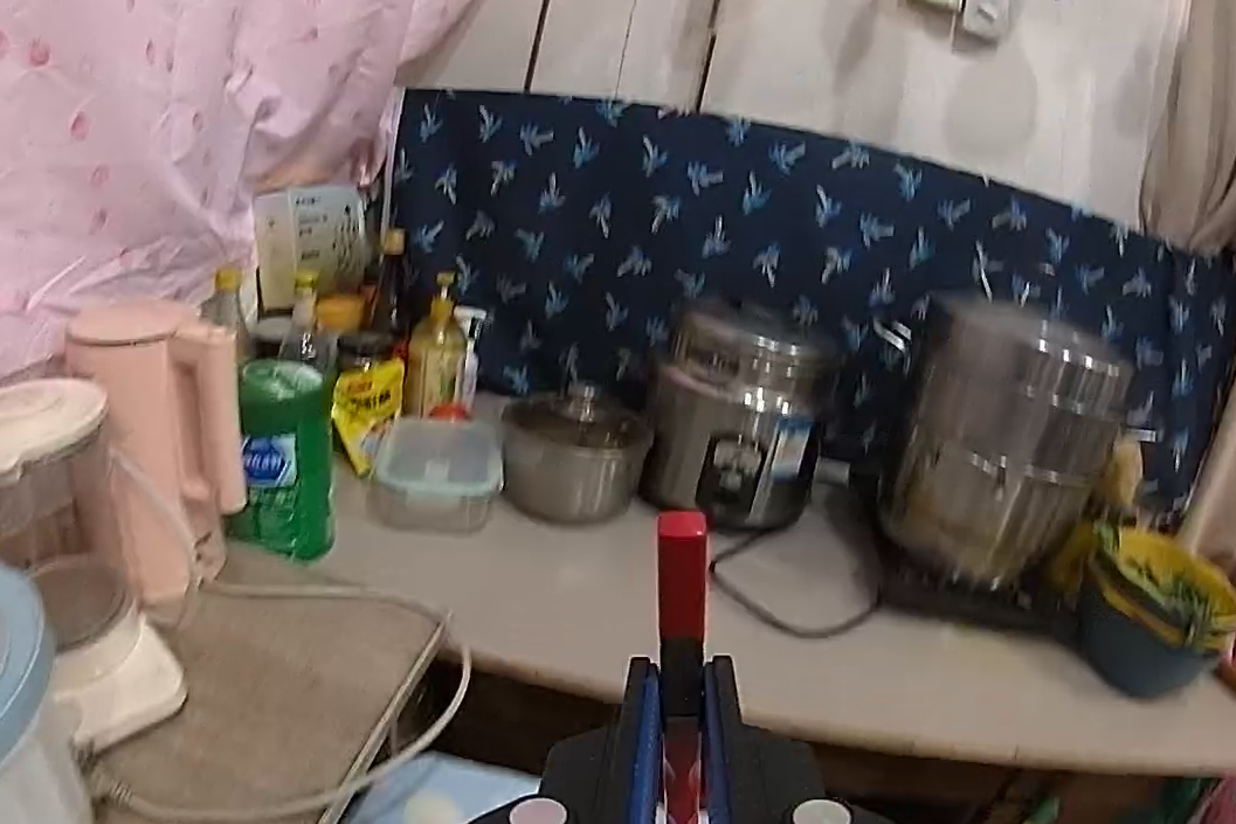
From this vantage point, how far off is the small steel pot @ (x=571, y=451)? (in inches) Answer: 32.7
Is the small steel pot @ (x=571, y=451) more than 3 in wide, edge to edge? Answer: Yep
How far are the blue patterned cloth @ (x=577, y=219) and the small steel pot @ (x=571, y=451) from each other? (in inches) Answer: 17.5
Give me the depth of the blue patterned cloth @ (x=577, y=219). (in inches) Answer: 41.8
